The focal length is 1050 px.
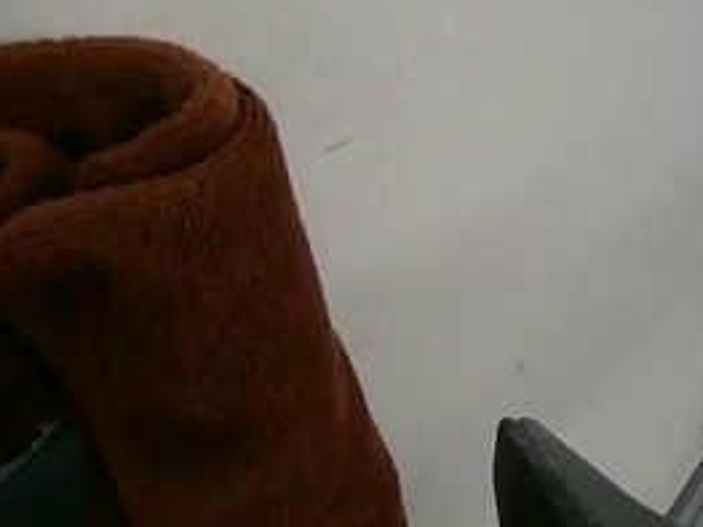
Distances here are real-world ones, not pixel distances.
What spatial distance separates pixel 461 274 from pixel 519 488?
0.209 m

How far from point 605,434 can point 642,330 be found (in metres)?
0.055

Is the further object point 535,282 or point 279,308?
point 535,282

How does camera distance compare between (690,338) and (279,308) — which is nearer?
(279,308)

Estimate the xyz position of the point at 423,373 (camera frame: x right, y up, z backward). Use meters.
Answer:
(0.022, -0.034, -0.325)

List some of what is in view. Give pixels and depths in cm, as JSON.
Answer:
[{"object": "towel", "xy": [145, 274], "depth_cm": 15.4}]

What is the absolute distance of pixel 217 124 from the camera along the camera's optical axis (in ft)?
0.520

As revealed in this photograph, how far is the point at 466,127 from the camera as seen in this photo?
32.6 cm

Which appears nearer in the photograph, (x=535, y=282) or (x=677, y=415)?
(x=535, y=282)

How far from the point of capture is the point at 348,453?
0.642ft

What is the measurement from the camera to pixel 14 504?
0.113m

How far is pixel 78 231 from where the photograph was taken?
0.151m

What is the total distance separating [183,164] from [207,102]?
0.033ft

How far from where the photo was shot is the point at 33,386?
0.591ft

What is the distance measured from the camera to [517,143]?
1.167ft

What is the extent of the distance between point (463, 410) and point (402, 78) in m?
0.119

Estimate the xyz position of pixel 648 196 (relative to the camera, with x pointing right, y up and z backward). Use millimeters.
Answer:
(133, 30, -467)

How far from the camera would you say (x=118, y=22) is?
0.208m
